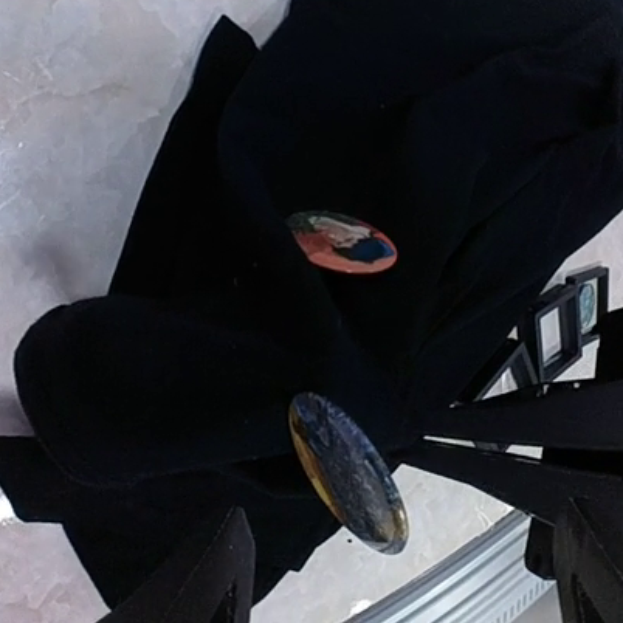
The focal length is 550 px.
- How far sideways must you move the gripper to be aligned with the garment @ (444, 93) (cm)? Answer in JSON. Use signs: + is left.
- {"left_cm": -3.2}
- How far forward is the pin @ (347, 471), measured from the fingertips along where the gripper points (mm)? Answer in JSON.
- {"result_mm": 18}
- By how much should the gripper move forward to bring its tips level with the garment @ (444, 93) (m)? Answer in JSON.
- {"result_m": 0.285}
